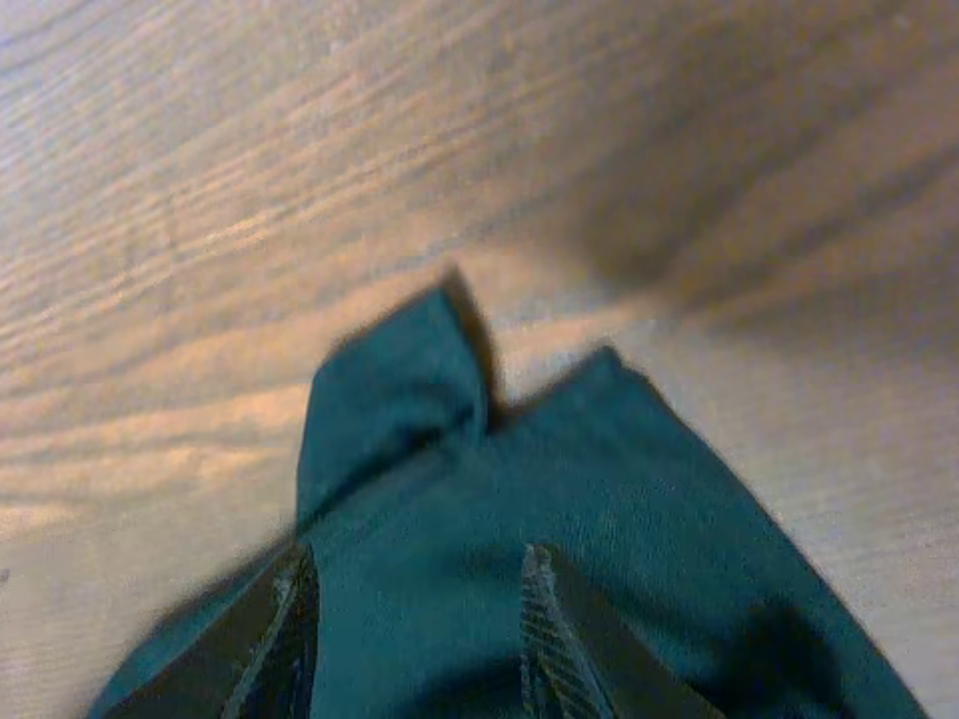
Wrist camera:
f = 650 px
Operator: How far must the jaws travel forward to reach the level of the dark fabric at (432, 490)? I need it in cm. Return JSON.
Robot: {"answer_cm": 10.3}
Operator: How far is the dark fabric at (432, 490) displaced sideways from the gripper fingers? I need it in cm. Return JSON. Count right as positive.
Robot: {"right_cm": 0.4}
